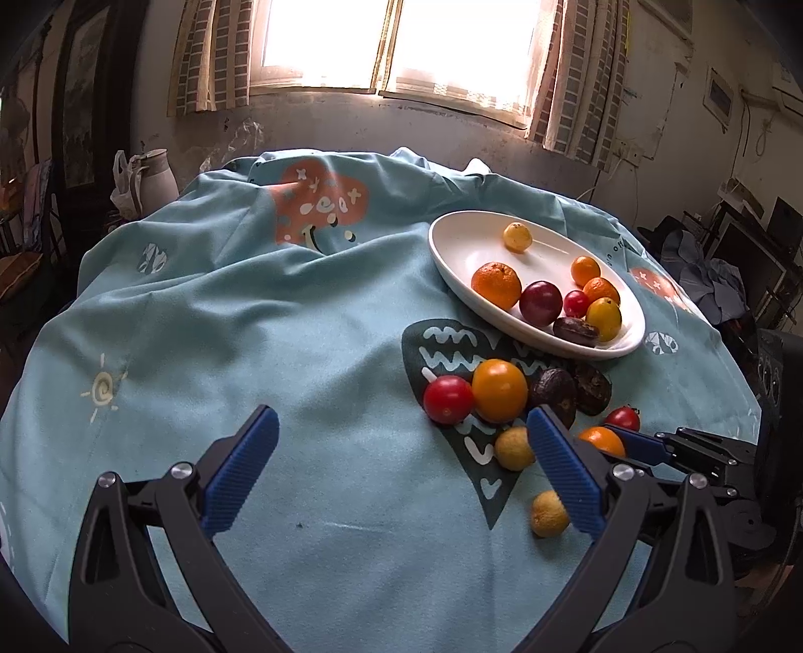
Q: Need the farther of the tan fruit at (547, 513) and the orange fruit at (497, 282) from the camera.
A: I'd go with the orange fruit.
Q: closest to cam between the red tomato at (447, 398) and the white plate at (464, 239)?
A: The red tomato, I think.
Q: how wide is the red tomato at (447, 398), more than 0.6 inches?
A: yep
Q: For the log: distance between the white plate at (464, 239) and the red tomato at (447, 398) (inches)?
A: About 9.0 inches.
